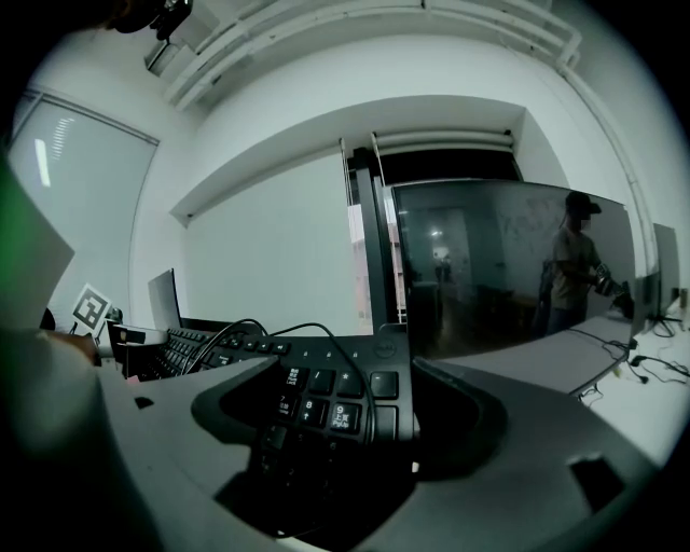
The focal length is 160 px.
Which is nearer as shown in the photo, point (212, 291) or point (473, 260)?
point (473, 260)

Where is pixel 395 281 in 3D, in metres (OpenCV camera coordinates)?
(0.213, 0.014, 0.666)

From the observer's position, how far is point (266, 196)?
27.54 inches

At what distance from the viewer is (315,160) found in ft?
2.08

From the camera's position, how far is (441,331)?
15.3 cm

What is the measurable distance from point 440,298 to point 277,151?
2.882 feet

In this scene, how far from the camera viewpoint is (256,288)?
0.71 meters

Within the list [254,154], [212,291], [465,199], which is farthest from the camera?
[212,291]

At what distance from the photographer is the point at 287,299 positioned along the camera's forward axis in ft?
2.17

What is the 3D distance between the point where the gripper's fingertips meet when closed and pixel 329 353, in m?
0.004

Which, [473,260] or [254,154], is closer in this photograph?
[473,260]

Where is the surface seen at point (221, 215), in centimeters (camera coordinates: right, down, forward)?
(-72.7, -37.7, 79.5)

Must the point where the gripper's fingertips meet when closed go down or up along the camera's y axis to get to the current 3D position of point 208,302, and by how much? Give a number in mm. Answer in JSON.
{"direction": "down", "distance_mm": 93}

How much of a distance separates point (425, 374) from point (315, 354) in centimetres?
7.3

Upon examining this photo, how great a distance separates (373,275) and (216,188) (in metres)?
1.04

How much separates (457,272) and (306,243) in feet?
1.87

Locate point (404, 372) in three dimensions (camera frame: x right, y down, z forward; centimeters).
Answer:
(3.8, 6.0, 9.2)

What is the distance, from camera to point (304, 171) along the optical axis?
0.65m

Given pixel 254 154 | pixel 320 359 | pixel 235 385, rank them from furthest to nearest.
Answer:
pixel 254 154, pixel 320 359, pixel 235 385

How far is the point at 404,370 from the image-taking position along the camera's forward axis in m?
0.09

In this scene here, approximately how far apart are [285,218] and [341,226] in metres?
0.27

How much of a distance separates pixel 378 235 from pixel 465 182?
495 mm

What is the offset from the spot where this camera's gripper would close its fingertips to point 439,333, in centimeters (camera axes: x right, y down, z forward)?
(10.8, 0.5, 4.7)

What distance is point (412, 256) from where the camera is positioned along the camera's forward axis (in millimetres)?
174

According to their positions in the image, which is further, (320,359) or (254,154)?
(254,154)

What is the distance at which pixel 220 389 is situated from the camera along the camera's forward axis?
54mm

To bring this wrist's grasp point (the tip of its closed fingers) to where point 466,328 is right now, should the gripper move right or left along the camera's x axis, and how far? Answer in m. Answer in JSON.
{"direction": "right", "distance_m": 0.138}
